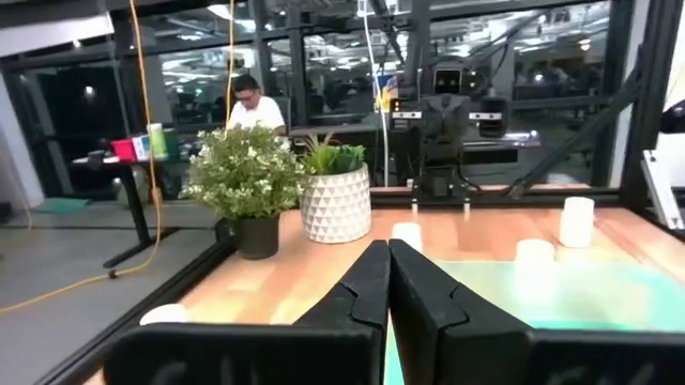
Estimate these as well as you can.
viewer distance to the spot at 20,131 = 4038 millimeters.
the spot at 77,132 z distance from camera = 4005 millimeters.
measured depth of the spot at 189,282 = 507 millimeters.
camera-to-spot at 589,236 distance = 536 millimeters.
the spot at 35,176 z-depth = 4188 millimeters.
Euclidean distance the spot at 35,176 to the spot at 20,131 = 555 millimeters.
